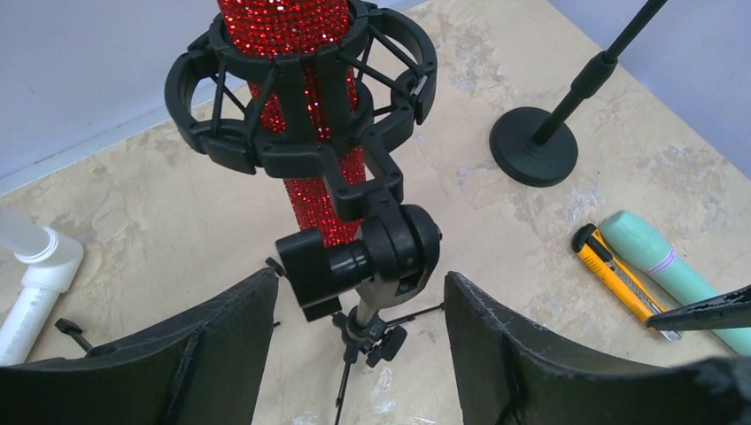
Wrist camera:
Distance between end-effector fingertips and the red microphone at (274, 27) in cm? Roughly is fine. It measures 9cm.
What's the horizontal offset of the stand at (533, 141) from the tool tip in this view in cm? Roughly is fine. About 19cm right.
How far away along the pointing direction is the stand at (533, 141) from the gripper fingertips in cm? Roughly is fine. About 29cm, forward only.
